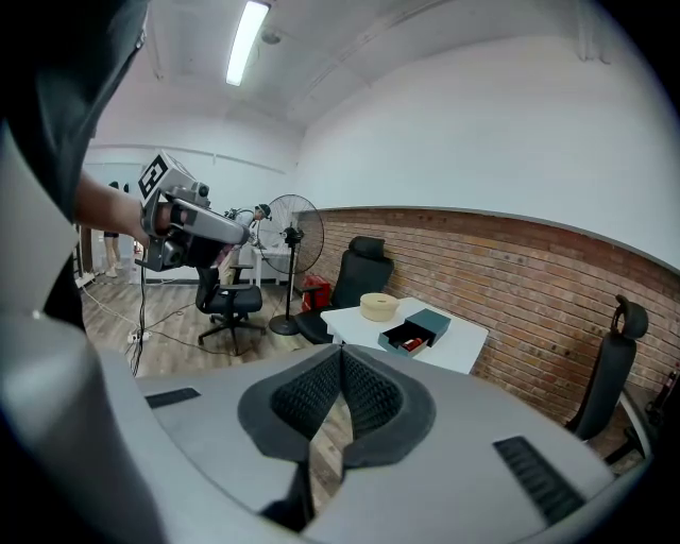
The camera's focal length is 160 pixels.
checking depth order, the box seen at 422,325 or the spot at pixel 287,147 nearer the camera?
I'd say the box seen at 422,325.
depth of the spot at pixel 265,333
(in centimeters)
Estimated at 162.5 cm.
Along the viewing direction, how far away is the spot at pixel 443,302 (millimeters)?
The depth is 1035 mm.
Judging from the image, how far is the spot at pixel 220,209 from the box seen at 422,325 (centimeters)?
approx 312.0 cm
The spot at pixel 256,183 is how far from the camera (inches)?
About 98.0 in from the camera.
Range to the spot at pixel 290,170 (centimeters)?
278.6 cm.
